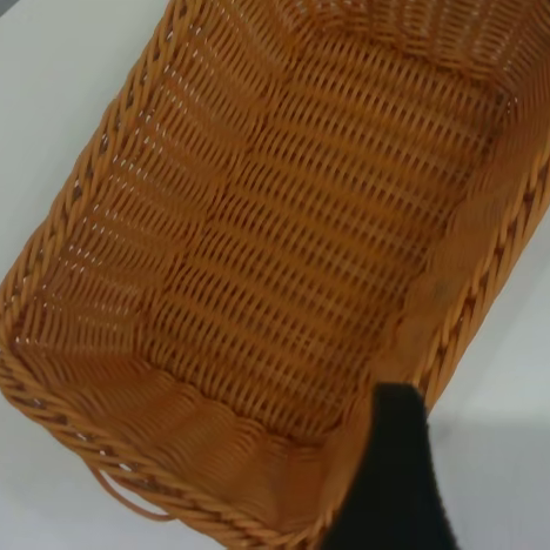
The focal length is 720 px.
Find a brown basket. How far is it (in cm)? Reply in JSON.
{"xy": [293, 220], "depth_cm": 40.4}
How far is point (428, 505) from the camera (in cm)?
9.0
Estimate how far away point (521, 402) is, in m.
0.38
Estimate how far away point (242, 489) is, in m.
0.32
